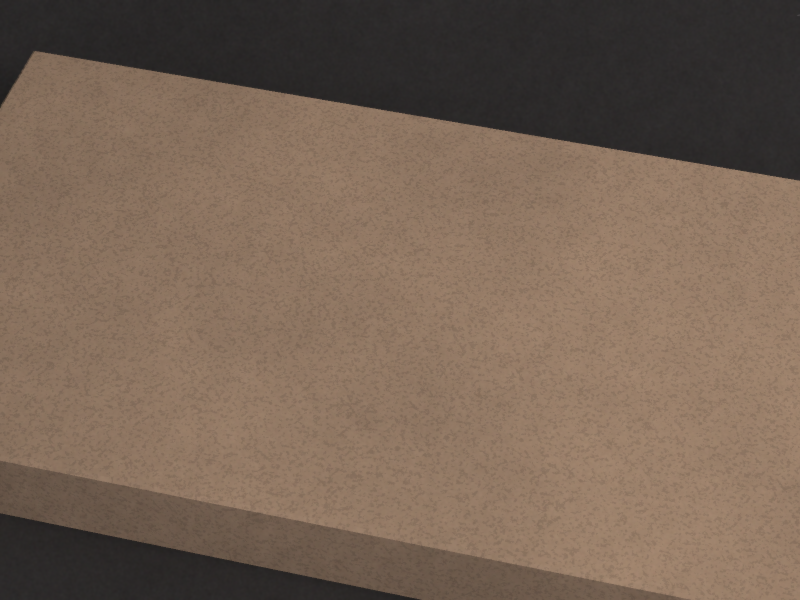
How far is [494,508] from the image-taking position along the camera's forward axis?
434mm

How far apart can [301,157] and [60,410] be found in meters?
0.101

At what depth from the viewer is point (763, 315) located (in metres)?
0.478

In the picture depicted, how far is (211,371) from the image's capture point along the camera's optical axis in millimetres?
460

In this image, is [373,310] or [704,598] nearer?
[704,598]

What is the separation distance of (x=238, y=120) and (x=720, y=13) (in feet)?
0.520

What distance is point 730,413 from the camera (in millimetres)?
455

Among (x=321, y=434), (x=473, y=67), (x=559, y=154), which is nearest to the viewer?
(x=321, y=434)

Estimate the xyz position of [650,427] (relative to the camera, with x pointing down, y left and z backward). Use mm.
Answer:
(28, -56, -451)

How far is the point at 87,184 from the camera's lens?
50.5 cm

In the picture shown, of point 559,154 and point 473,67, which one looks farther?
point 473,67

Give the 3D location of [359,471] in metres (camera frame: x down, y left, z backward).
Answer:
(0.037, 0.009, -0.440)

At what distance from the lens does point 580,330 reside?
47.3 centimetres

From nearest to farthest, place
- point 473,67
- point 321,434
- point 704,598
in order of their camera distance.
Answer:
point 704,598 < point 321,434 < point 473,67

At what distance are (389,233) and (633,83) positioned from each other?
0.112 metres

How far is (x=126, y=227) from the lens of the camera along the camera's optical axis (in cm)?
49.4

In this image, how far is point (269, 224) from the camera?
1.627ft

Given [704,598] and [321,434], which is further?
[321,434]

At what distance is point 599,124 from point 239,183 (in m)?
0.110

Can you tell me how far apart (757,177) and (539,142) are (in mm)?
56

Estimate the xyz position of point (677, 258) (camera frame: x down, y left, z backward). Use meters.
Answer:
(-0.010, -0.067, -0.491)

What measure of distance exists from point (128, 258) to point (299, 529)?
9.0cm

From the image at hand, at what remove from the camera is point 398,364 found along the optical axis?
463mm
